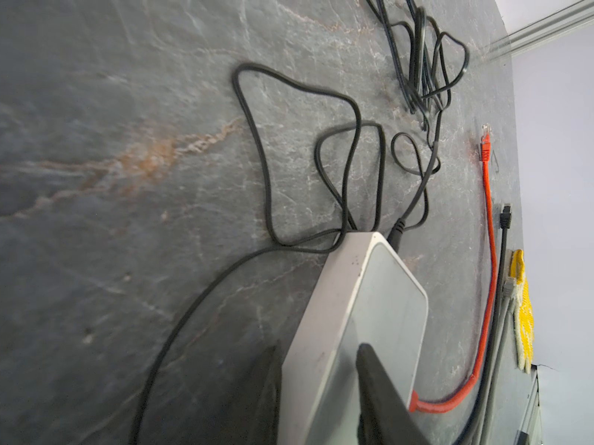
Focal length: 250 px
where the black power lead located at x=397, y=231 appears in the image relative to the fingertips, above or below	Above.
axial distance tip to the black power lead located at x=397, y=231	8.2 cm.
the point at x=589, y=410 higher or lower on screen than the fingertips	Lower.
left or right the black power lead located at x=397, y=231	Right.
